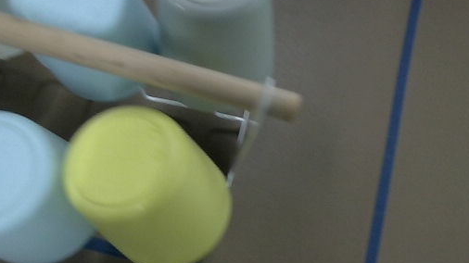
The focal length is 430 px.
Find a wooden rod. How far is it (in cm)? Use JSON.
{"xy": [115, 58], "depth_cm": 18.3}
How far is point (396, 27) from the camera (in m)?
0.405
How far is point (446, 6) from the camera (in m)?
0.416
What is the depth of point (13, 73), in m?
0.345
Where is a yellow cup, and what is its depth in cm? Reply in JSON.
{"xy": [138, 178], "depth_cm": 18.5}
